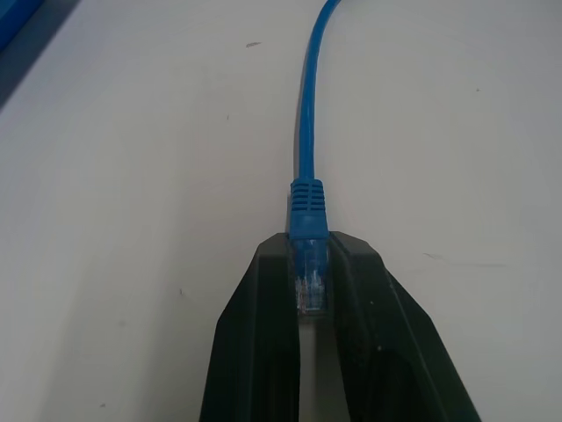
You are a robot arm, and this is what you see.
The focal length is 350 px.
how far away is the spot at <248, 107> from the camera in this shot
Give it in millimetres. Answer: 135
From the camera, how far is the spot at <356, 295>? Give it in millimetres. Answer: 68
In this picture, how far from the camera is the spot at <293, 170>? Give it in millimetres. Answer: 119
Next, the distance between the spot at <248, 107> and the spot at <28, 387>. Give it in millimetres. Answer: 113
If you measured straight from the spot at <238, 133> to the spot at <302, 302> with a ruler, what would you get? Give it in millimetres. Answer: 70
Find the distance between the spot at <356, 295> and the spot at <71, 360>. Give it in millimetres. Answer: 82
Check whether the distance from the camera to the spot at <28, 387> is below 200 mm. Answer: yep
